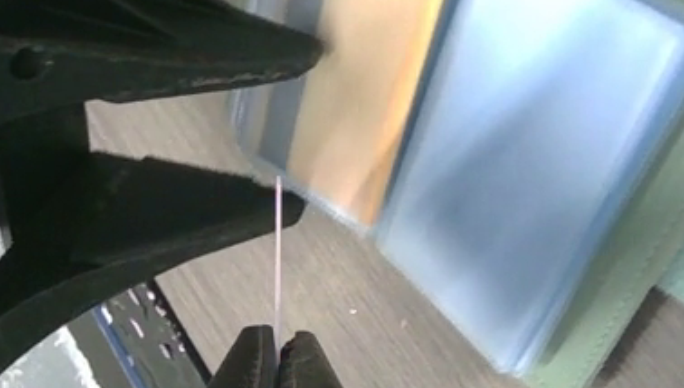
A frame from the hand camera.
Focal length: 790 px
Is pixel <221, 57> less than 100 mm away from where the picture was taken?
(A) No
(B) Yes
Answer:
A
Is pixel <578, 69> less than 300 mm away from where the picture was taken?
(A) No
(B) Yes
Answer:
B
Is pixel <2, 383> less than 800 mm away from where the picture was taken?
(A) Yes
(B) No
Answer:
A
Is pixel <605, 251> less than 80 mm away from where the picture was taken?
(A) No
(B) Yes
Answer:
A
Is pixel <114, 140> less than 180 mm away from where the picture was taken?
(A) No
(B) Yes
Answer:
A
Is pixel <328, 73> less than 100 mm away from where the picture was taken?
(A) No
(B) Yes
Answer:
A
